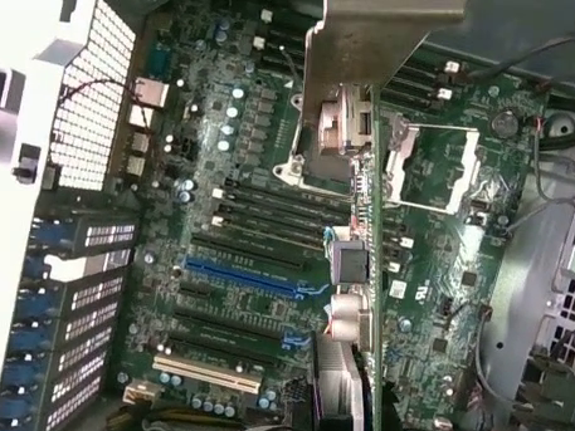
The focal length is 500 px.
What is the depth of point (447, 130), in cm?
38.6
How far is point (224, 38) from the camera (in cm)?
37.4
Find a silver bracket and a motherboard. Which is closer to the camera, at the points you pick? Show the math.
Silver bracket: at (383, 6), depth ≈ 8.6 cm
Motherboard: at (243, 206), depth ≈ 38.6 cm
Compare the depths: 8.6 < 38.6
Closer: silver bracket
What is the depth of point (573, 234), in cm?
32.0
